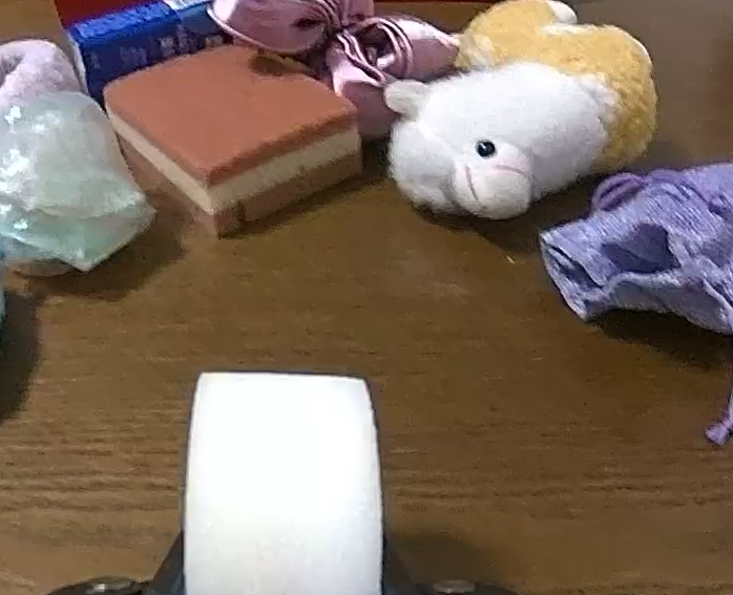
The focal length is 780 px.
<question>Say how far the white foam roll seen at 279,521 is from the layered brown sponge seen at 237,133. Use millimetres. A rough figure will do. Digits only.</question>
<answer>207</answer>
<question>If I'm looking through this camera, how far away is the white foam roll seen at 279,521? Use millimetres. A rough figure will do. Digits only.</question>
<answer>109</answer>
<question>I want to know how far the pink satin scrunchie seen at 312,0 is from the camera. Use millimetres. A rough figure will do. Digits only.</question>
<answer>327</answer>
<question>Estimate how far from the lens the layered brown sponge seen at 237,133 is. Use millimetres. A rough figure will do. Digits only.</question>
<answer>290</answer>
